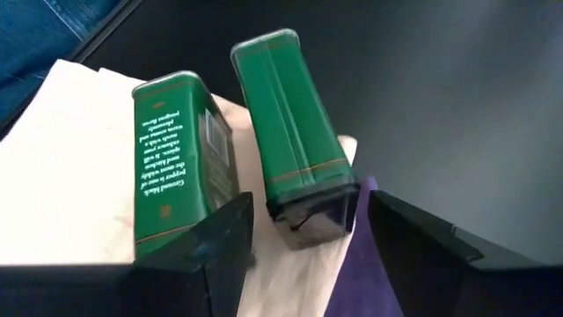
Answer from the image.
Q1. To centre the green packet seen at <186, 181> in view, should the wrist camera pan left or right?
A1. left

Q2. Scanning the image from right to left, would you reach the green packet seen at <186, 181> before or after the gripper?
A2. after

